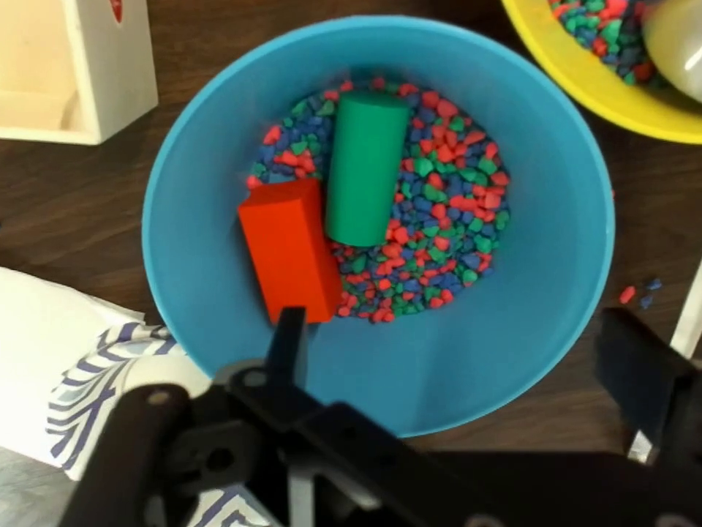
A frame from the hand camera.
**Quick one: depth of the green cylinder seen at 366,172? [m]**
Maybe 0.218 m.

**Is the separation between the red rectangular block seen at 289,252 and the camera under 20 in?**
yes

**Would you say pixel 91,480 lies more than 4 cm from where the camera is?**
yes

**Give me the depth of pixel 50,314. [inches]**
Estimated at 11.3 in.

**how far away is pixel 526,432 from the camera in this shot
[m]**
Close to 0.331 m.

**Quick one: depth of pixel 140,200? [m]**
Looks like 0.263 m.

